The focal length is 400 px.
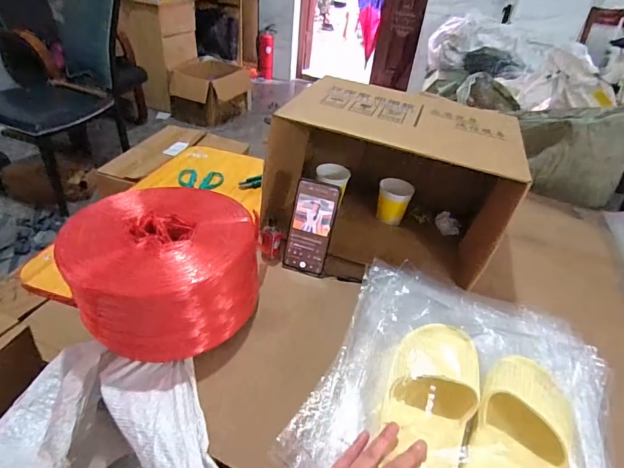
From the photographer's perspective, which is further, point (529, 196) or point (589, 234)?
point (529, 196)

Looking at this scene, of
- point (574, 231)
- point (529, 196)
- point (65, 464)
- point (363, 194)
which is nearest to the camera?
point (65, 464)

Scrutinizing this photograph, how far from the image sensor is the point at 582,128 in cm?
104.2

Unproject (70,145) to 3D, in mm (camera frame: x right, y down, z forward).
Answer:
(-1149, -423, 1908)

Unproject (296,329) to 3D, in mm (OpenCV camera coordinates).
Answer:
(-24, 148, 623)

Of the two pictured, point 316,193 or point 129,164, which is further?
point 129,164

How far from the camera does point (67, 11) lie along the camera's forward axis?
200.8 centimetres

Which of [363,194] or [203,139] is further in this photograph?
[203,139]

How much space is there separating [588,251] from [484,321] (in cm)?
53.8

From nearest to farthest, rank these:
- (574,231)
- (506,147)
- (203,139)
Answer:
(506,147)
(574,231)
(203,139)

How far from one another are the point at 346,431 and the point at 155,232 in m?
0.36

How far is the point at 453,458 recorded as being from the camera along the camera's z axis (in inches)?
17.95

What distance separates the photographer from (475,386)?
48.6cm

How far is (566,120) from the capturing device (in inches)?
41.69

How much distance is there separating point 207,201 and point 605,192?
1.16 meters

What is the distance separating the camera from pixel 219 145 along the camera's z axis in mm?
1689

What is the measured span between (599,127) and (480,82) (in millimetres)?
555

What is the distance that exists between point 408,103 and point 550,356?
0.51 metres

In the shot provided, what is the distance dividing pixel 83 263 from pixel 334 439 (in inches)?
15.32

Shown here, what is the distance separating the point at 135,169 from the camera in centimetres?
147.1

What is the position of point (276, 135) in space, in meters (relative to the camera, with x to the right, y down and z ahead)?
(-0.061, -0.169, 0.689)

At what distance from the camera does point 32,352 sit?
780 mm

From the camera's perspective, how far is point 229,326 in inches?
23.16
